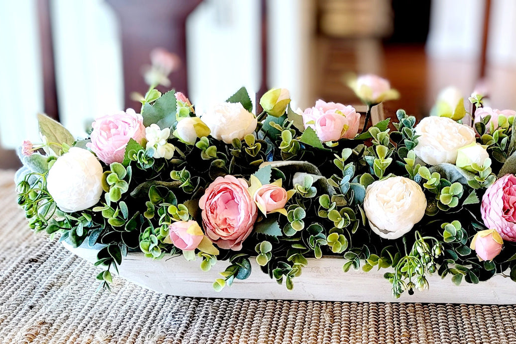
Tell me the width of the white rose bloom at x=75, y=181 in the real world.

Around 59 millimetres

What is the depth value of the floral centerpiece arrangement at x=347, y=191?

Around 835 millimetres

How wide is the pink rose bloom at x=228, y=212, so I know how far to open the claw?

Around 49 millimetres

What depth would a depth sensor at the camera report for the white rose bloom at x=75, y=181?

Around 791 millimetres

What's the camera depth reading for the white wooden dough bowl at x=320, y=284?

Around 889 millimetres

